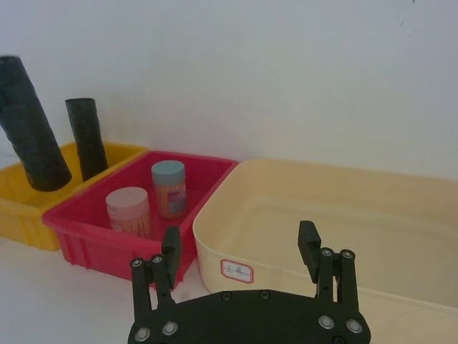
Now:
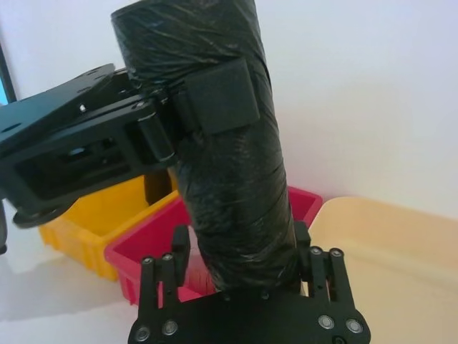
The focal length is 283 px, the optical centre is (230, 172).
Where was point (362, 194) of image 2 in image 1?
[268, 156]
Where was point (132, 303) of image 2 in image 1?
[73, 264]
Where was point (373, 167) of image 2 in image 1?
[273, 132]
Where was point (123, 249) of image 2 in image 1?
[61, 215]
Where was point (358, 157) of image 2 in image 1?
[261, 124]
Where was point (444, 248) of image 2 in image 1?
[330, 189]
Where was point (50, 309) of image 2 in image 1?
out of view
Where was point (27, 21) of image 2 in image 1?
out of view
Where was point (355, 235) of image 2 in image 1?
[267, 190]
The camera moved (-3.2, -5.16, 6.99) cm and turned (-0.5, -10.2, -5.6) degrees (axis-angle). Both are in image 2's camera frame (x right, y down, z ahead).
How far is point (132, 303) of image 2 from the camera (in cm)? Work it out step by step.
Match in image 1: (73, 264)
Lens distortion: small
Corrected for the turn = (73, 264) rotated by (0.5, 10.2, 5.6) degrees = (127, 242)
Disparity in y = 242 - 303 = -61 px
Pixels from centre = 242 - 172 = 70 px
Depth = (focal length × move down - pixels from centre × move ahead) / disparity = (283 × (-5.16) - 70 × 6.99) / (-61) = (-1460.28 - 489.3) / (-61) = -1949.58 / (-61) = 32.0 cm
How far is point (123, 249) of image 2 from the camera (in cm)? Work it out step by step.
Match in image 1: (61, 215)
Lens distortion: small
Corrected for the turn = (61, 215) rotated by (0.5, 10.2, 5.6) degrees = (121, 196)
Disparity in y = 196 - 249 = -53 px
Pixels from centre = 196 - 172 = 24 px
Depth = (focal length × move down - pixels from centre × move ahead) / disparity = (283 × (-5.16) - 24 × 6.99) / (-53) = (-1460.28 - 167.76) / (-53) = -1628.04 / (-53) = 30.7 cm
